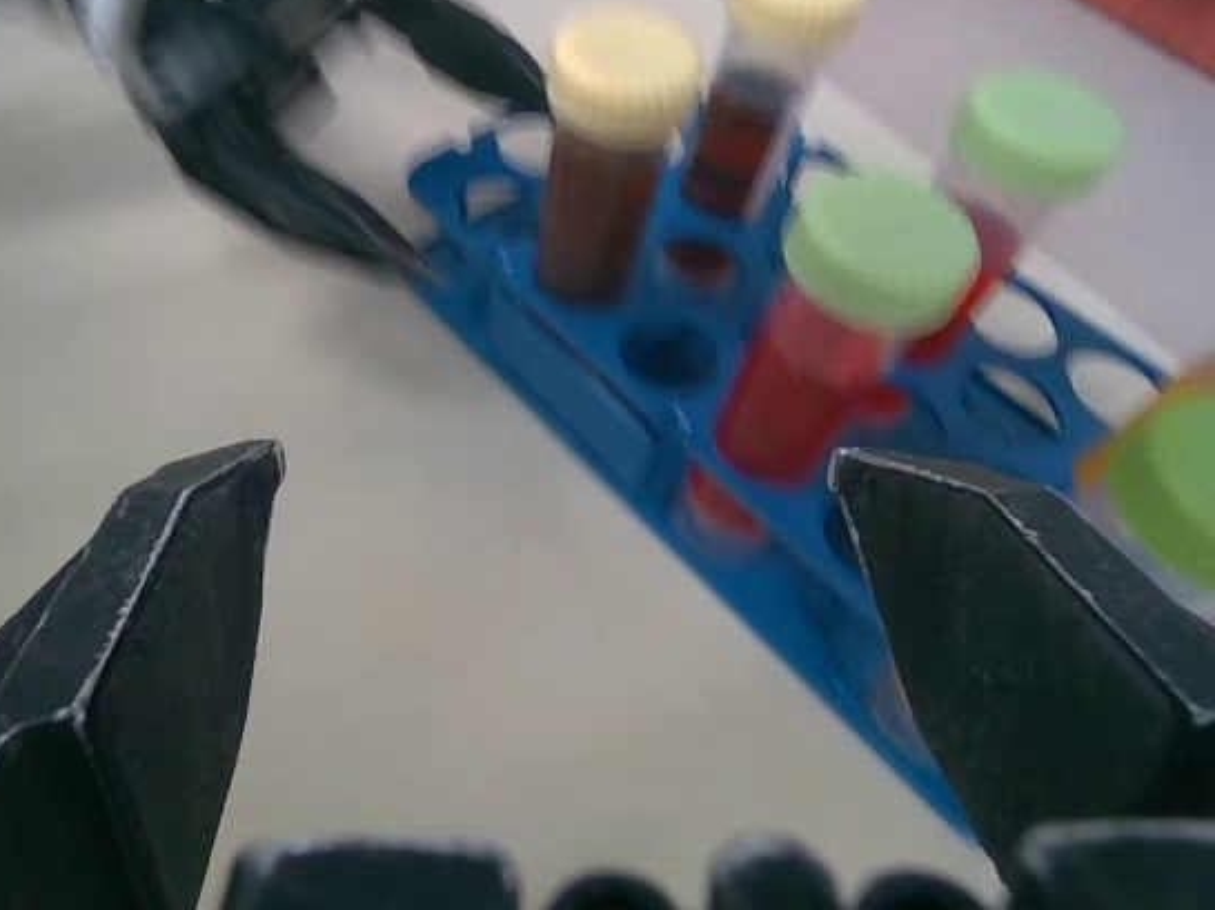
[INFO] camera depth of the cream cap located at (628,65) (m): 0.197
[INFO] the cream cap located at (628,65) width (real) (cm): 3.4
